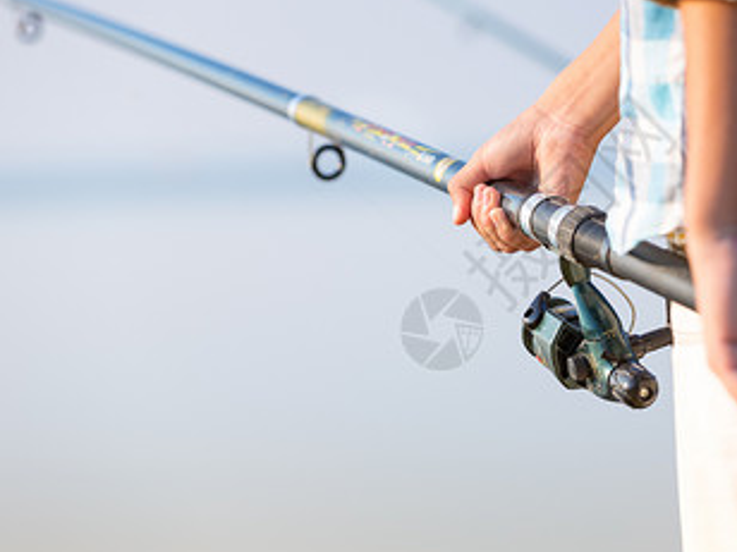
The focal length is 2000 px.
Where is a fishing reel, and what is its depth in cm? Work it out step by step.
Position in the image: (592, 342)
Edges: (539, 295), (654, 400)
Size in pixels = √((654 − 539)² + (400 − 295)²) = 156 px
Physical size ≈ 12.4 cm
Distance = focal length × physical size / size in pixels = 2000 × 12.4 / 156 = 159.0 cm
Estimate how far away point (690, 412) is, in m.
1.23
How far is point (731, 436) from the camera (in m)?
1.19
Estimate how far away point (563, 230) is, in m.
1.36
